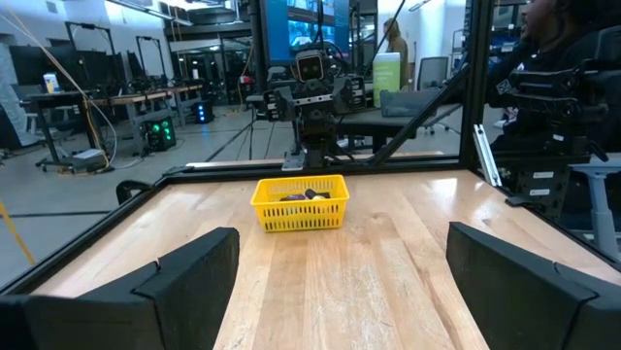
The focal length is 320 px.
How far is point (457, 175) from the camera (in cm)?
70.1
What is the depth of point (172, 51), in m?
4.851
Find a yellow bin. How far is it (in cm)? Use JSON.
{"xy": [292, 215], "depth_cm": 48.8}
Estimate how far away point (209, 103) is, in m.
5.145
